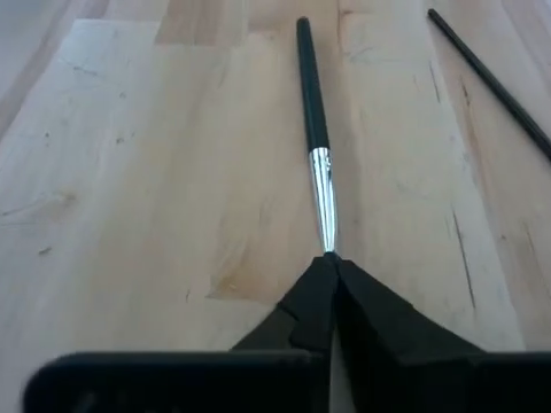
Please report the distance between the lens and the spot at (51, 117). Tell me briefly.
=> The camera is 15.3 cm from the spot at (51, 117).
What's the camera depth reading for the silver ferrule at (318, 162)? Tell me briefly.
=> Depth: 13.1 cm.
Which is farther out, the spot at (211, 219) or the spot at (170, 337)? Tell me briefly.
=> The spot at (211, 219) lies farther out.
Tell me the distance from the viewpoint to the spot at (68, 133). Tell me briefly.
=> Around 14.8 cm.
what is the distance from camera to the spot at (129, 37) minus the distance to the spot at (268, 146)
Tell me briefly.
=> Approximately 4.0 cm.
